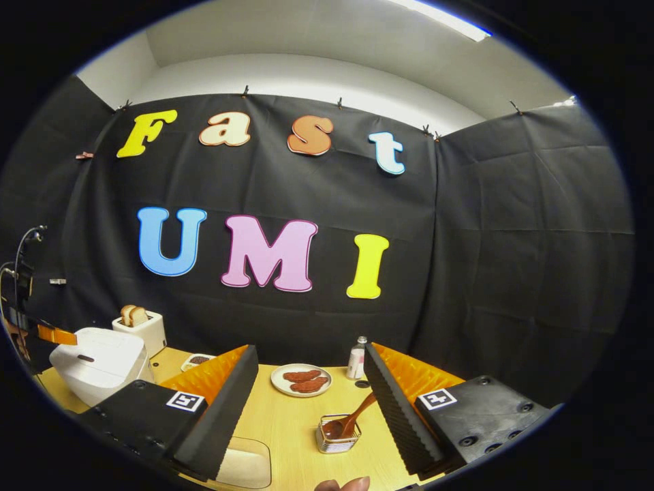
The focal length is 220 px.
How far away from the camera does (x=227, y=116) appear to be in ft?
2.60

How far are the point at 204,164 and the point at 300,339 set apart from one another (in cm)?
94.5

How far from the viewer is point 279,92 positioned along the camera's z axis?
95.1 cm

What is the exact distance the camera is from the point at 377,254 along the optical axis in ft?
3.19

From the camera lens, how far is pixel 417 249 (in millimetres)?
1046

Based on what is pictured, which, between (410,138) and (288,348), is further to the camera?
(410,138)

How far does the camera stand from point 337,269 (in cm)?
90.9

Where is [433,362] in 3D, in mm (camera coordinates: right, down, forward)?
(537, 637, 831)

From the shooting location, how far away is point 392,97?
1211 mm

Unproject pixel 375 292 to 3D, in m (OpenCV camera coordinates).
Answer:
(0.223, 0.238, 0.957)

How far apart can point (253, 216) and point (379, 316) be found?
74.5 cm

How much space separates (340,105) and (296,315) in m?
1.26

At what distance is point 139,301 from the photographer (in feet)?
2.10

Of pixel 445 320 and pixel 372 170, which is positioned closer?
pixel 445 320

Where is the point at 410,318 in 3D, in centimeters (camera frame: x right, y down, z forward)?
(43.4, 41.9, 100.7)

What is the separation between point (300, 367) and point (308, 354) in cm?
18.0

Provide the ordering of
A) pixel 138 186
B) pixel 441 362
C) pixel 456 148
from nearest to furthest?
pixel 138 186, pixel 441 362, pixel 456 148

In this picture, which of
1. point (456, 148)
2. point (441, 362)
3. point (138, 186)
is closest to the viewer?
point (138, 186)

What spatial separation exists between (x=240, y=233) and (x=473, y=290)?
3.417ft

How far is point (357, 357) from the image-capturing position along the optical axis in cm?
64.1

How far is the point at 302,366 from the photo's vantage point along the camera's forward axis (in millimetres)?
681

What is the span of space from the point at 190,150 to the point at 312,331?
1.05 metres

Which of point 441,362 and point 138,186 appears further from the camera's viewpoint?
point 441,362
